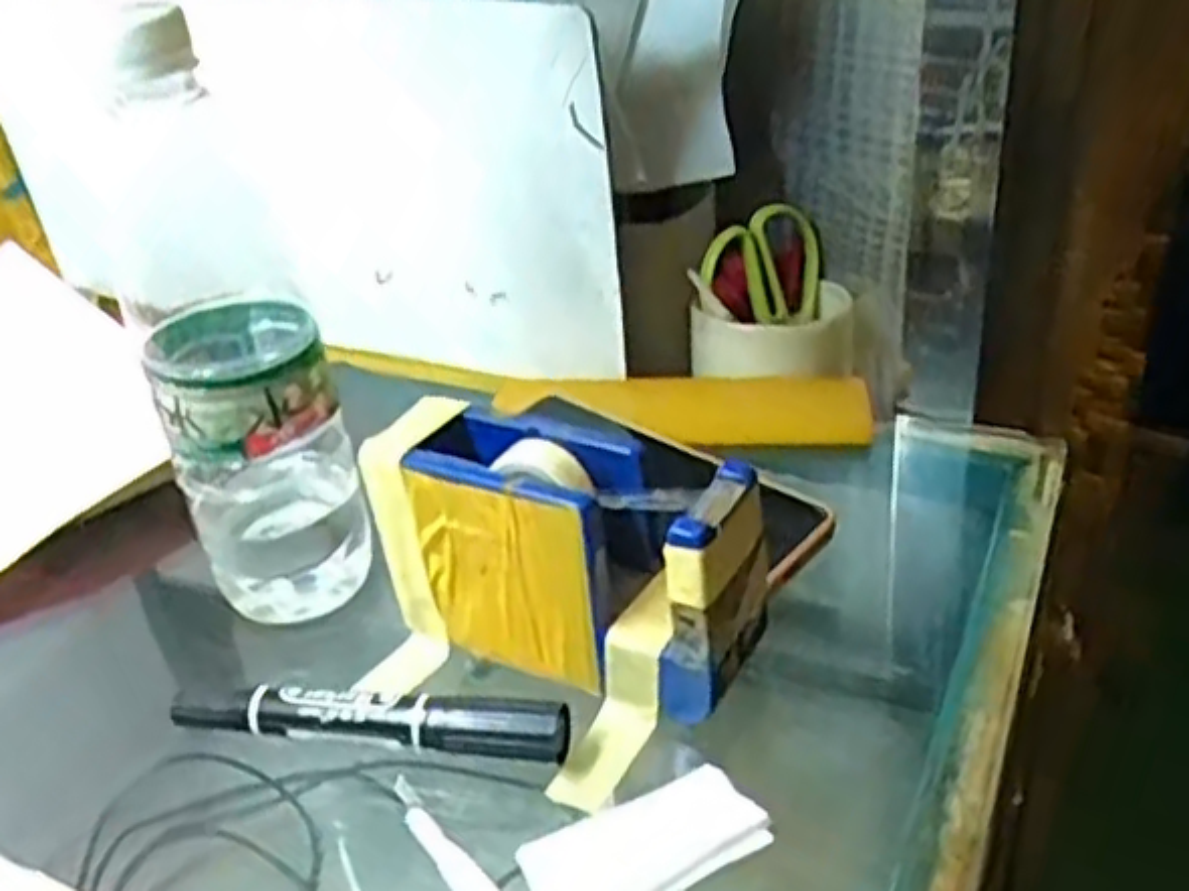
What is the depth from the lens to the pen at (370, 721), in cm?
38.0
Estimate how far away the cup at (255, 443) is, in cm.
43.9
